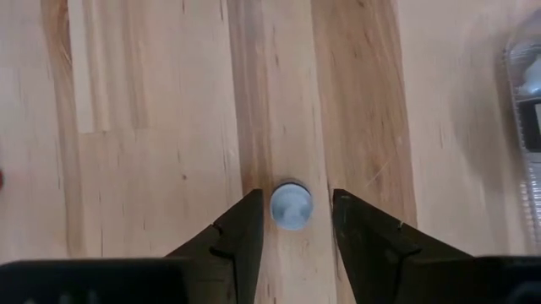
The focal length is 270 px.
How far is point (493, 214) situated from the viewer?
137 mm

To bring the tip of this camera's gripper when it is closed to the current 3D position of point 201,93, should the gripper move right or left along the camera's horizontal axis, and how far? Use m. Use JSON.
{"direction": "left", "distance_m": 0.049}

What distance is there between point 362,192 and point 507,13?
0.377 feet

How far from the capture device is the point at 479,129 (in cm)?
13.7

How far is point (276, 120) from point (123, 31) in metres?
0.096

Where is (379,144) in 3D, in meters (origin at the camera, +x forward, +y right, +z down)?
(0.140, 0.054, -0.004)

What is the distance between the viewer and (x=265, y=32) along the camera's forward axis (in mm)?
143

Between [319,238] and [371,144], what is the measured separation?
0.180ft

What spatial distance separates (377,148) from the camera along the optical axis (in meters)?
0.140

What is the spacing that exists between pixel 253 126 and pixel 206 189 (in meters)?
0.041

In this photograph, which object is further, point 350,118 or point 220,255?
point 350,118

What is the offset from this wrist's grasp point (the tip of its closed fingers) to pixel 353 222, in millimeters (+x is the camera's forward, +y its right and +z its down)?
(-26, 14, 2)

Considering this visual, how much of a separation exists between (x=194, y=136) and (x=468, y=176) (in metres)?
0.142

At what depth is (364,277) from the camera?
3.03 inches

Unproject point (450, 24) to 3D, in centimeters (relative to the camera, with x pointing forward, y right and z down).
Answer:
(13.8, 9.0, -6.5)

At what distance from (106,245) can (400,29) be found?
0.630ft

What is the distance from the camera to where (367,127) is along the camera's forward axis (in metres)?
0.140

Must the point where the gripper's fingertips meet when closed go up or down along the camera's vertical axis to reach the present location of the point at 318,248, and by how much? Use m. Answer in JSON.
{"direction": "down", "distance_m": 0.031}

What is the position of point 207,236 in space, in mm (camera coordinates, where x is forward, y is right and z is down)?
(68, -16, 21)

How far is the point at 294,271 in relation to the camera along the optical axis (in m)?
0.142

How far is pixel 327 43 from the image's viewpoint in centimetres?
14.1

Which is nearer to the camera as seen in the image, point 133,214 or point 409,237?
point 409,237

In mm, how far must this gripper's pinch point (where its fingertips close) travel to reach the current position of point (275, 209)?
23

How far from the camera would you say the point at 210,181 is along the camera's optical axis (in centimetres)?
14.5
